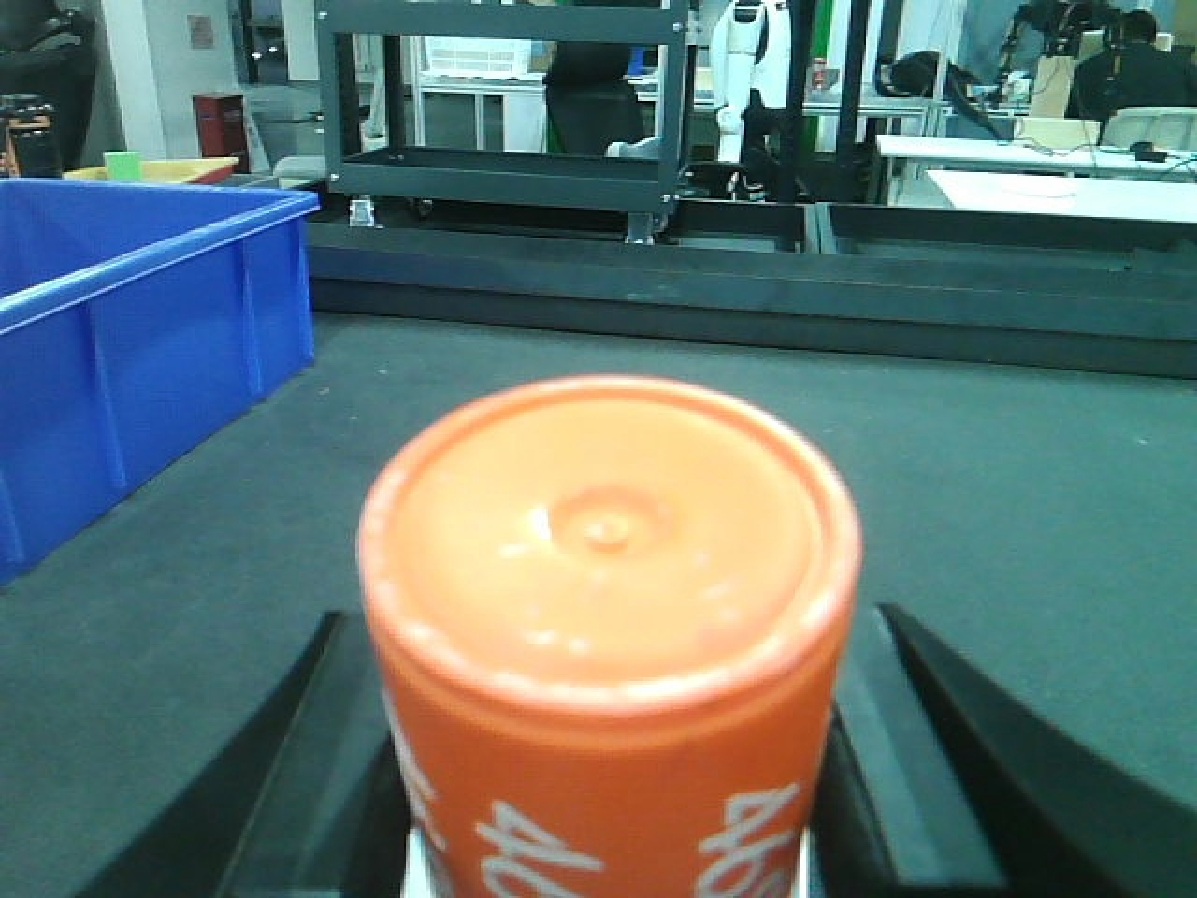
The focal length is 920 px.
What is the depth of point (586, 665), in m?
0.079
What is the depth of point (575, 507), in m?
0.092
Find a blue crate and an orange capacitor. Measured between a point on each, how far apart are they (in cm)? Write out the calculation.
Blue crate: at (131, 356), depth ≈ 66.8 cm
Orange capacitor: at (610, 582), depth ≈ 8.5 cm
Gap across the image ≈ 34.2 cm
Depth gap = 66.8 − 8.5 = 58.3 cm
Straight-line distance = √(gap across the image² + depth gap²) = √(34.2² + 58.3²) = 67.6 cm
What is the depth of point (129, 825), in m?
0.417
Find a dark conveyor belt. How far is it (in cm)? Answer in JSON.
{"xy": [1050, 545], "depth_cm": 65.4}
